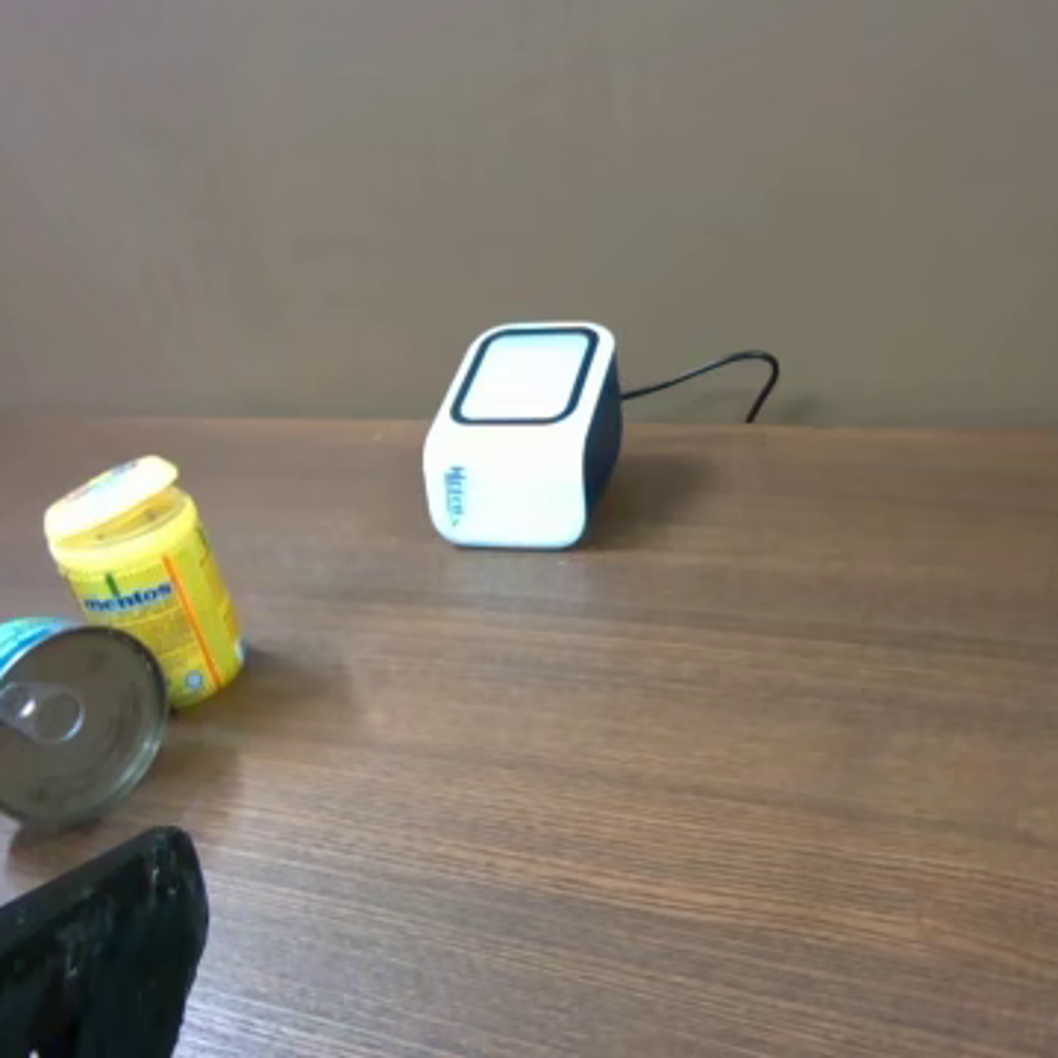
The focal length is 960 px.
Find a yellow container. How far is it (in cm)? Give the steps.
Location: (127, 542)
Opposite edges: (97, 476), (206, 694)
Size in the image = sqrt((206 - 97)^2 + (694 - 476)^2) = 244 px
Real size ≈ 10.3 cm
Distance from the camera = focal length * real size / size in the image = 960 * 10.3 / 244 = 40.5 cm
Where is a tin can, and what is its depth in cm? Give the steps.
Location: (48, 709)
Opposite edges: (6, 808), (84, 627)
Size in the image = sqrt((84 - 6)^2 + (808 - 627)^2) = 197 px
Real size ≈ 6.7 cm
Distance from the camera = focal length * real size / size in the image = 960 * 6.7 / 197 = 32.6 cm
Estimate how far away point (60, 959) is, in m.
0.07
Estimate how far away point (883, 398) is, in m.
0.62
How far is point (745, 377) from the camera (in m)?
0.64
